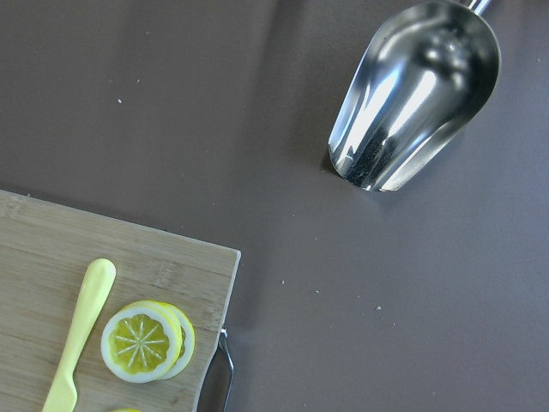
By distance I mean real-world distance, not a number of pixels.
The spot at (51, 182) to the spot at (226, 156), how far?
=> about 15.1 centimeters
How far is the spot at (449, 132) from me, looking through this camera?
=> about 31.1 centimeters
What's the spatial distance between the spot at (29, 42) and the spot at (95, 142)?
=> about 10.8 centimeters
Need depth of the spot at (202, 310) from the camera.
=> about 31.2 centimeters
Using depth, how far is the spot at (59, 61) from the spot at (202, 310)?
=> about 24.6 centimeters
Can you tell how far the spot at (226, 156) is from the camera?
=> about 33.5 centimeters
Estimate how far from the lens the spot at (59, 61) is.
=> about 34.3 centimeters
